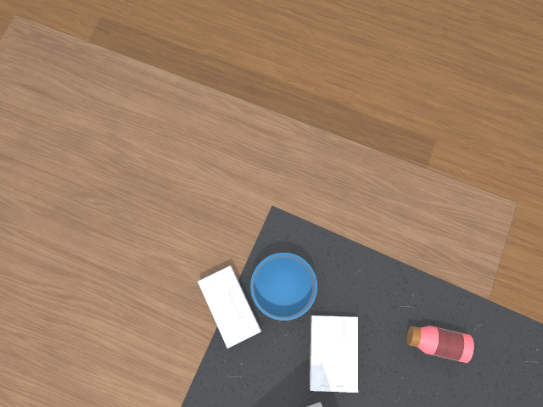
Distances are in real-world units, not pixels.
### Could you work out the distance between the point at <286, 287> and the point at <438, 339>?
10 inches.

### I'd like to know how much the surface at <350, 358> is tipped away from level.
0°.

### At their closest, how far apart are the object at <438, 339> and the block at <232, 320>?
9 inches.

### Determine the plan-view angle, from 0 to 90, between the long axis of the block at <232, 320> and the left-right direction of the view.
64°.

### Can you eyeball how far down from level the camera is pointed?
78°.

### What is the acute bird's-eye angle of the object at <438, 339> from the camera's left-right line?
13°.

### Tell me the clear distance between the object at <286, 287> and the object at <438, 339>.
6 inches.

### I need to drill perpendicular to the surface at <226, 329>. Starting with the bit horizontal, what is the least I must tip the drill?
90°.

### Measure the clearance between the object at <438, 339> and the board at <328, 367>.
3 inches.

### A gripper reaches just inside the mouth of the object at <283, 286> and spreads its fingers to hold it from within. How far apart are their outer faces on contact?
4 inches.

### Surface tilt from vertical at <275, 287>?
90°.

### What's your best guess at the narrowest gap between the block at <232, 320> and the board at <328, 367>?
3 inches.

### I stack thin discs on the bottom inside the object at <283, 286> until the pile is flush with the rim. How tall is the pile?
2 inches.

